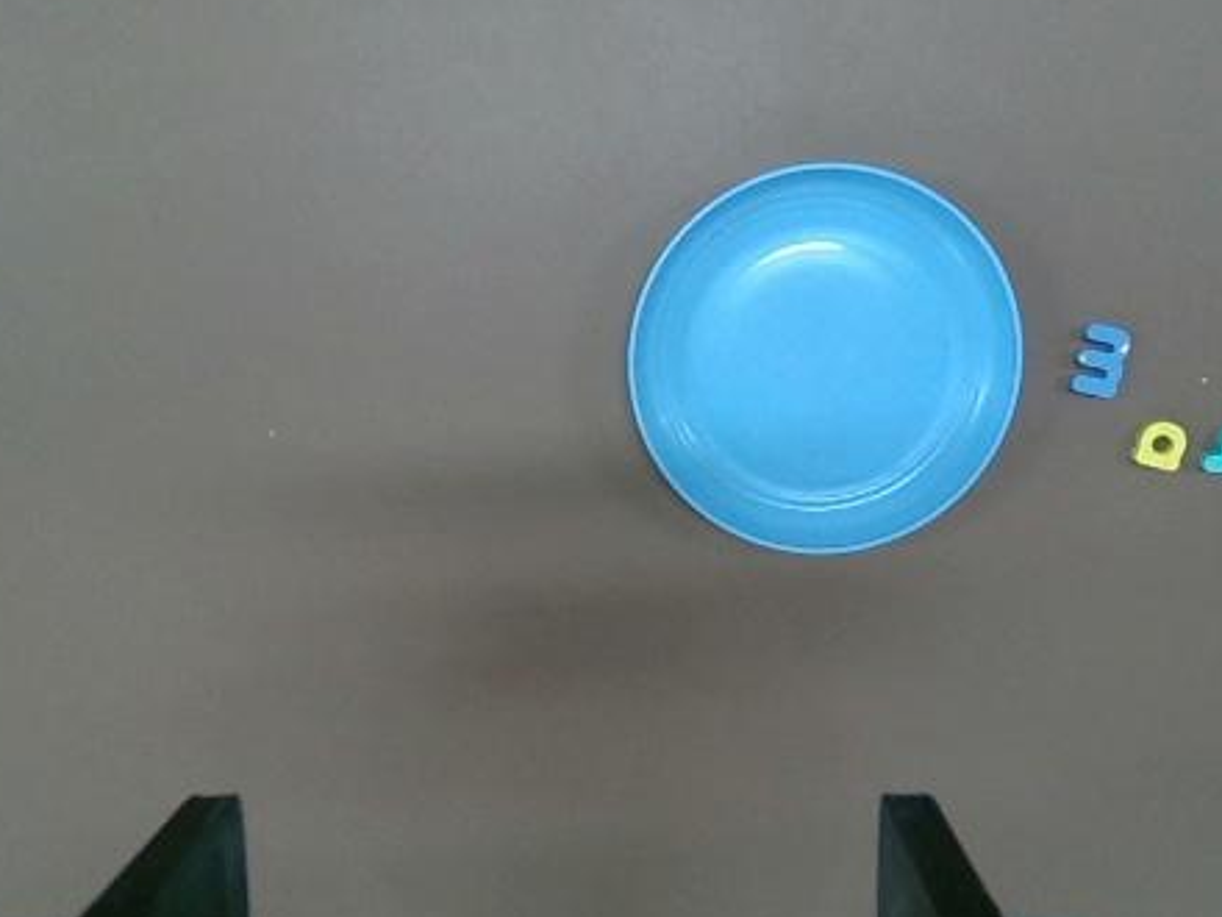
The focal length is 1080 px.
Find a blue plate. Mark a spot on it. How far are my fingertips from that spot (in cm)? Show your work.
Where the fingertips would meet: at (565, 819), depth ≈ 16.4 cm
Blue plate: at (826, 332), depth ≈ 55.4 cm
Ahead = object depth - fingertip depth = 55.4 - 16.4 = 39.0 cm
Right of the fingertips ≈ 10.9 cm
Down from the fingertips ≈ -10.3 cm
Straight-line distance = √(ahead² + right² + down²) = √(39.0² + 10.9² + (-10.3)²) = 41.8 cm
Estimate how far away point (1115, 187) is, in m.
0.546
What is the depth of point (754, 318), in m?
0.553
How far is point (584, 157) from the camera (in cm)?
54.7
